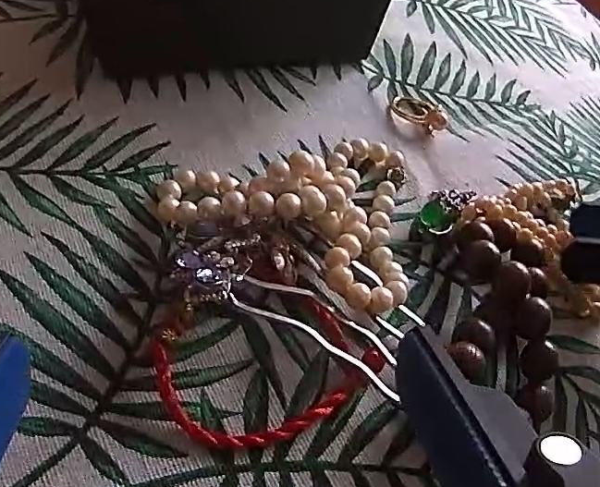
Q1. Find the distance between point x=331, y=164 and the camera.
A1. 209 mm

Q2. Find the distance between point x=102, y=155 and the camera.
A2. 187 mm

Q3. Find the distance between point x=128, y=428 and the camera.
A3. 136 mm

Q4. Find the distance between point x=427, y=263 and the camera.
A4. 199 mm

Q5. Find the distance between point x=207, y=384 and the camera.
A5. 150 mm

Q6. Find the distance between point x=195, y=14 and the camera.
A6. 201 mm

